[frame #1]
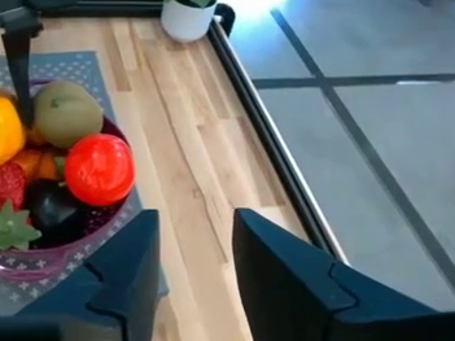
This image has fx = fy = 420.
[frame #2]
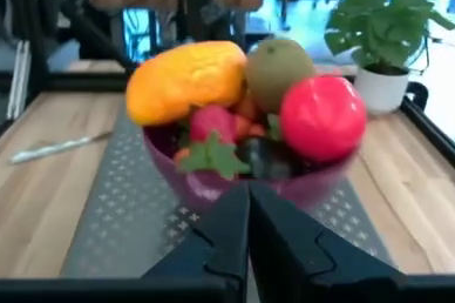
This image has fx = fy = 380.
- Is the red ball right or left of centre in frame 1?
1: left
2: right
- 1
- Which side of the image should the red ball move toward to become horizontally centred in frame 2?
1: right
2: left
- 2
